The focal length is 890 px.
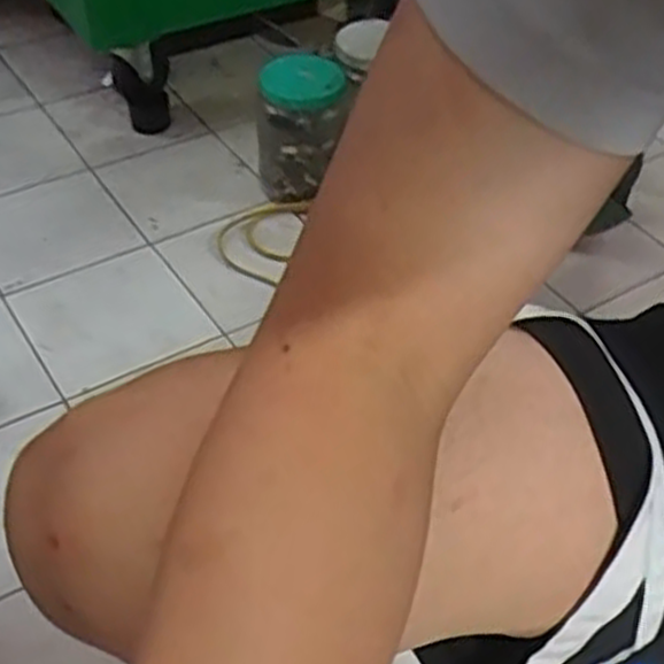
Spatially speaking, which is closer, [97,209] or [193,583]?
[193,583]

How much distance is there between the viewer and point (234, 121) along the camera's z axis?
1.353 m

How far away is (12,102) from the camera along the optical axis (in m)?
1.383

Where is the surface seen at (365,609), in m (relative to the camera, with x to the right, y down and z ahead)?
(0.010, 0.079, 0.248)

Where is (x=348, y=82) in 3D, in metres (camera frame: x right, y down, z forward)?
(0.021, -0.315, 1.138)

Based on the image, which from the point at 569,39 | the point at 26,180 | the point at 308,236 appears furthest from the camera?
the point at 26,180

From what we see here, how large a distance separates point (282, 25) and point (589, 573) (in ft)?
4.103

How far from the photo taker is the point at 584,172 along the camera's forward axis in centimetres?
23.5

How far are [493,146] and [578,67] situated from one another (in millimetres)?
27

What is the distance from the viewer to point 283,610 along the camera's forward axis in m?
0.236

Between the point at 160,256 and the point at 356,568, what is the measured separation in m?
0.941

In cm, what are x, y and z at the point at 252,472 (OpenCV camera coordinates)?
(-2.2, 4.0, 24.8)

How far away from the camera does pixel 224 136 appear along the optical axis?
52.18 inches

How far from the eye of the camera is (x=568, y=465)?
36.8 cm

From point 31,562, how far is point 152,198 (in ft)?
3.149

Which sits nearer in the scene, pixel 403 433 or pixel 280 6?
pixel 403 433

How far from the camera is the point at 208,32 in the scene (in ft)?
4.508

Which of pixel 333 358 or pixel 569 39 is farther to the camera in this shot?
pixel 333 358

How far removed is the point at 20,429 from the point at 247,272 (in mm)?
338

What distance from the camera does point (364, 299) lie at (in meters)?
0.254

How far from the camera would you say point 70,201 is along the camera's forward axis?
1204 millimetres

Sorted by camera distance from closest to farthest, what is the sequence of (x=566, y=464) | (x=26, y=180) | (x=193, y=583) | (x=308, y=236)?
(x=193, y=583), (x=308, y=236), (x=566, y=464), (x=26, y=180)

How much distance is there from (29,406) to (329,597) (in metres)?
0.792
